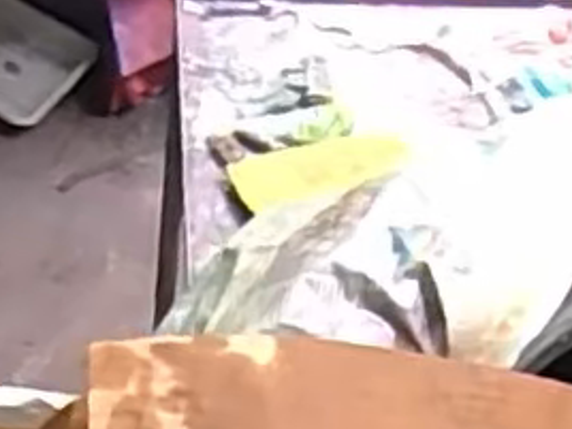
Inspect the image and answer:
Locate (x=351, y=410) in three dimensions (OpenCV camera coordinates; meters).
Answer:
(0.028, 0.084, 0.546)

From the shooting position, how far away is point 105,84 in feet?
6.328

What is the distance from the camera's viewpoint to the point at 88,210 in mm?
1821

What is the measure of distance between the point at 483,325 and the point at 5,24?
4.964 feet

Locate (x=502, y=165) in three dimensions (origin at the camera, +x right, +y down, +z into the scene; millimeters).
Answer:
(111, -25, 662)

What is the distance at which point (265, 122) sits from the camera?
965mm

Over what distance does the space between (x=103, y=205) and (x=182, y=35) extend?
84.2 centimetres

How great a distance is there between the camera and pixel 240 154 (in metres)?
0.950

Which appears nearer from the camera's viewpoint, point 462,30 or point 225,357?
point 225,357

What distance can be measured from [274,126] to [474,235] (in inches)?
14.27

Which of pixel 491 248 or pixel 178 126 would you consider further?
pixel 178 126

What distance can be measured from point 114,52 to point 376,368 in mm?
1380

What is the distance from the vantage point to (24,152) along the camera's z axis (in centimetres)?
190.5

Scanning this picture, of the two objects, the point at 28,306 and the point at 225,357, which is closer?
the point at 225,357

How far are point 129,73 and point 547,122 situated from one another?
48.61 inches

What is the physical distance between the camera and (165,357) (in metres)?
0.550

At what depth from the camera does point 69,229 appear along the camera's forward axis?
180.8 centimetres

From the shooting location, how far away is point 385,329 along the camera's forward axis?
0.600 meters

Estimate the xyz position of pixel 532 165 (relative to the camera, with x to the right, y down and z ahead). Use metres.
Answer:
(0.126, -0.025, 0.661)

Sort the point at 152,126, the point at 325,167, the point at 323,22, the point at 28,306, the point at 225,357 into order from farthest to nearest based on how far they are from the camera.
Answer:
the point at 152,126
the point at 28,306
the point at 323,22
the point at 325,167
the point at 225,357

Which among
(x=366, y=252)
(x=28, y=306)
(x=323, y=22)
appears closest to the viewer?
(x=366, y=252)

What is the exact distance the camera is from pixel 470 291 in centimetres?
60.9

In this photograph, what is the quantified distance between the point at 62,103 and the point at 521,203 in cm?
137.8
